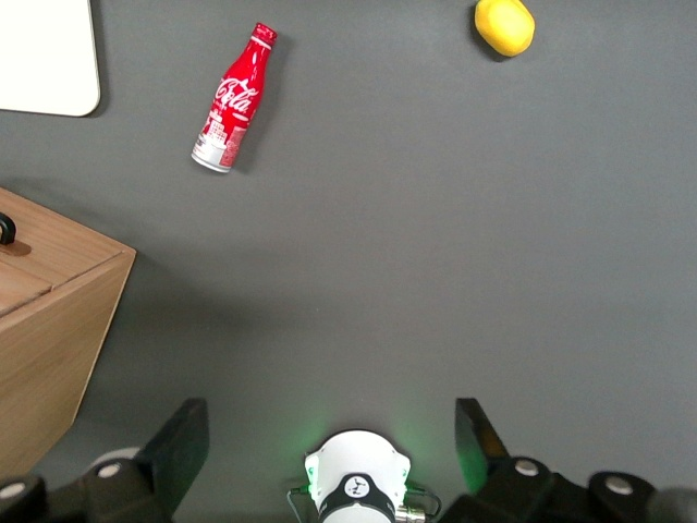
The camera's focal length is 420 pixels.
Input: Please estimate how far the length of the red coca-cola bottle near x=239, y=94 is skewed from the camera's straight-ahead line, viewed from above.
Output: 27°
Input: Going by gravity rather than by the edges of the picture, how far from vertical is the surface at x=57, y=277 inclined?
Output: 2°
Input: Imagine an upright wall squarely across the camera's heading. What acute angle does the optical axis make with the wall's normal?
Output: 71°
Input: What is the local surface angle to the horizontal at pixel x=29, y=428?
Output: 90°
